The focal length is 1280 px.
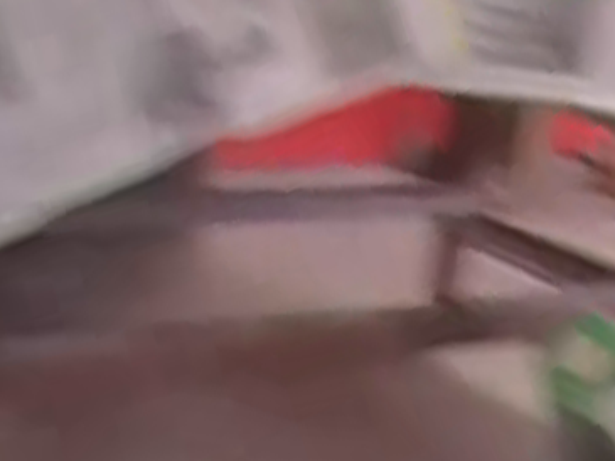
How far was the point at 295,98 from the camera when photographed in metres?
1.156

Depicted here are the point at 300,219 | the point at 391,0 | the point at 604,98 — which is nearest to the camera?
the point at 391,0

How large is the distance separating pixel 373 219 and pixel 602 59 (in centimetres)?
101.5

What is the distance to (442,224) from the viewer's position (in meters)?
2.305

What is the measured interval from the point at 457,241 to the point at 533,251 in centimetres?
16.5

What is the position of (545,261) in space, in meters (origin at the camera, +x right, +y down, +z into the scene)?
(0.406, 0.053, 2.190)

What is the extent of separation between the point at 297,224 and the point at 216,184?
0.533 ft

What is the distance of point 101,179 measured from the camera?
1071 mm

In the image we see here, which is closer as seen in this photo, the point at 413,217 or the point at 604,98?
the point at 604,98

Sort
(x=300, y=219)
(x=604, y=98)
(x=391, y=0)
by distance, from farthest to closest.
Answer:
(x=300, y=219)
(x=604, y=98)
(x=391, y=0)

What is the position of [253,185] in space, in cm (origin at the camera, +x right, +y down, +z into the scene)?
(-9.9, -8.2, 235.3)

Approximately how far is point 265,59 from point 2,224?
0.266 m

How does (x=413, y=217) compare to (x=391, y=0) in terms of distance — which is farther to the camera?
(x=413, y=217)

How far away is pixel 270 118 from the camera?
1130 mm

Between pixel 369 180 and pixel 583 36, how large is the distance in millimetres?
1100

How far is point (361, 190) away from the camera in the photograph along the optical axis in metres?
2.371

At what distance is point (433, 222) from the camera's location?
2.276 metres

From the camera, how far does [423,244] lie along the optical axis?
2.359 m

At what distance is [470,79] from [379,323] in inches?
21.38

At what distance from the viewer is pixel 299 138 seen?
2.347m

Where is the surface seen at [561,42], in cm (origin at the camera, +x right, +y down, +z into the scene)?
(26.2, -19.3, 132.1)

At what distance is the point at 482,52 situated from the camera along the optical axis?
1276mm
